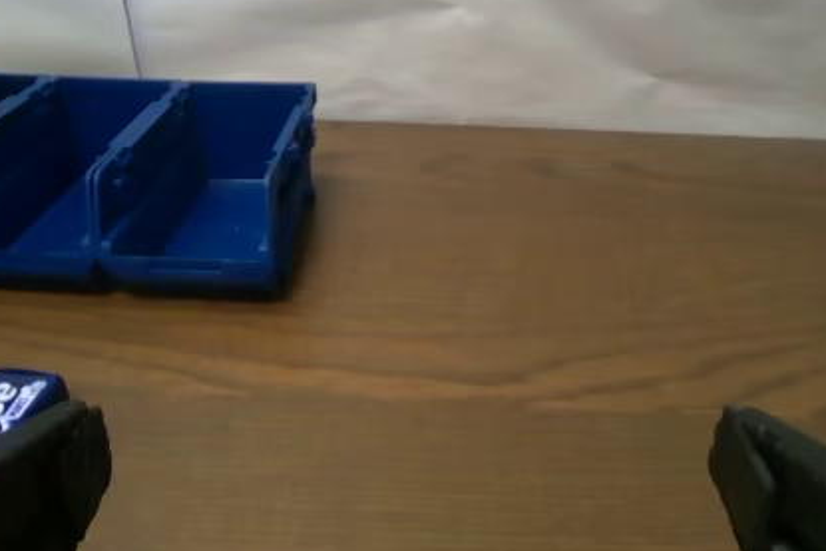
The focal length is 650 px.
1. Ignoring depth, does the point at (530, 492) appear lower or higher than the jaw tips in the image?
lower
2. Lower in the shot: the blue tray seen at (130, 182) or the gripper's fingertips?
the gripper's fingertips
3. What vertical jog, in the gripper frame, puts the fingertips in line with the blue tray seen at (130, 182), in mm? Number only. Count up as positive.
-92
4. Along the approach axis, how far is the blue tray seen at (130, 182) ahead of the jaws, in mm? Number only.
264
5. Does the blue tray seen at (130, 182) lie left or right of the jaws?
left
